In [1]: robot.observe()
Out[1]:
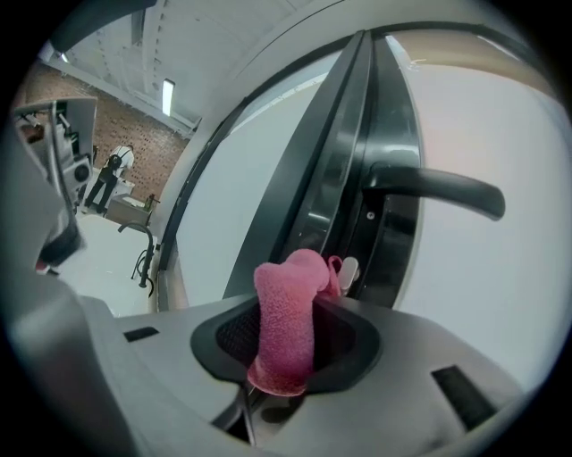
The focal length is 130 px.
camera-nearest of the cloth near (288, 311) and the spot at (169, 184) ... the cloth near (288, 311)
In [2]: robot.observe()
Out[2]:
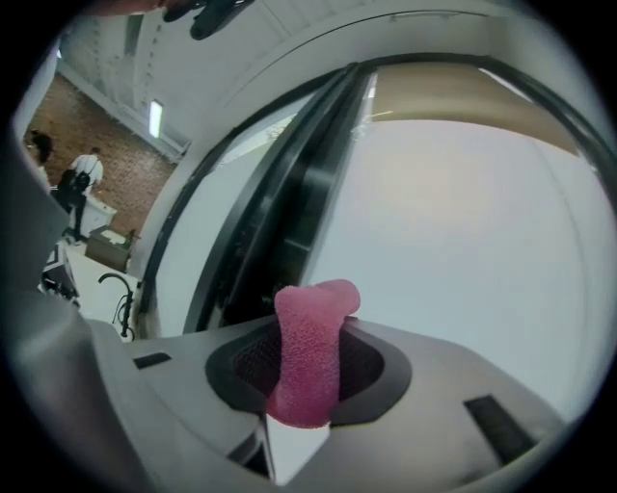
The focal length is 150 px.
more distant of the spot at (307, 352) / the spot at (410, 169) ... the spot at (410, 169)
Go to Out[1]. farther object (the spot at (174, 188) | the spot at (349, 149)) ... the spot at (174, 188)
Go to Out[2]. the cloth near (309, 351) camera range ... 0.08 m
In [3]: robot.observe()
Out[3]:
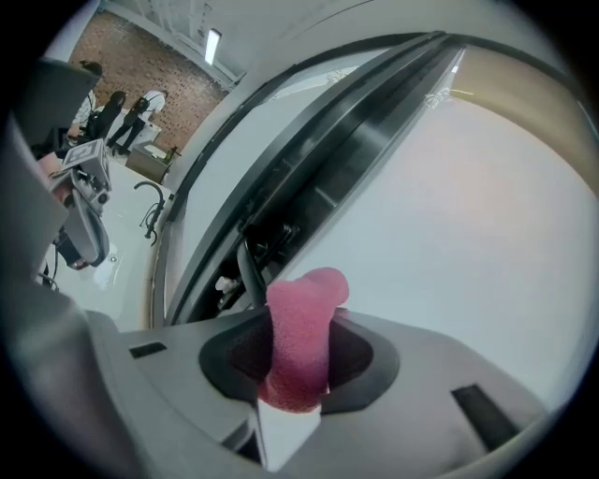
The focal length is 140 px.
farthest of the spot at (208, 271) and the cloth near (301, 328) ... the spot at (208, 271)
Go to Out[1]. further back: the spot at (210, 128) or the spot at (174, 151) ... the spot at (174, 151)
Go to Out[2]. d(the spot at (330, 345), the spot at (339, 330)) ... 0.01 m
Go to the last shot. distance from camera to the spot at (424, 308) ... 0.10 m
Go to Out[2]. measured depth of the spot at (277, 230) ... 0.23 m
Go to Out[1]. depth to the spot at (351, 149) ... 0.14 m
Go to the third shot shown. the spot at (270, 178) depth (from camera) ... 0.21 m
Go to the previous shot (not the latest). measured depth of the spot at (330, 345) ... 0.08 m
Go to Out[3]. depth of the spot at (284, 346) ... 0.08 m
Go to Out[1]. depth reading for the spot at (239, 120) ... 1.21 m
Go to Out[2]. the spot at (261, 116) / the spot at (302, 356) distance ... 1.81 m
